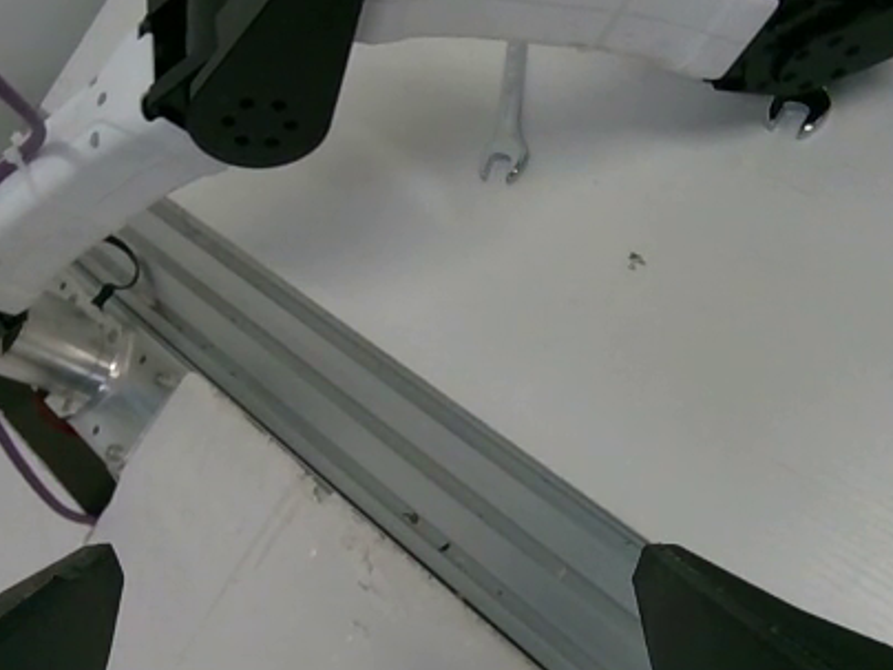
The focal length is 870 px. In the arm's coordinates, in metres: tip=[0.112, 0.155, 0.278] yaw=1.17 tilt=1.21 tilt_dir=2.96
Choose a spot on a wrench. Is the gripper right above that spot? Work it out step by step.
Wrench: at (505, 149)
Spot straight below the gripper: (701, 644)
Gap right in the picture ≈ -0.078 m
Gap up in the picture ≈ 0.284 m
Picture right, in the arm's axes = (cos(yaw), sin(yaw)) = (cos(1.17), sin(1.17)) = (0.390, 0.921)
Picture up, in the arm's axes = (-sin(yaw), cos(yaw)) = (-0.921, 0.390)
Move = gap right × picture right + gap up × picture up = -0.078 × (0.390, 0.921) + 0.284 × (-0.921, 0.390) = (-0.292, 0.039) m
Goal = tip + move = (0.112, 0.155) + (-0.292, 0.039) = (-0.180, 0.194) m
Distance to move = √((-0.292)² + 0.039²) = 0.295 m
Lined up (within 0.02 m)? 0.295 ≥ 0.02, so no
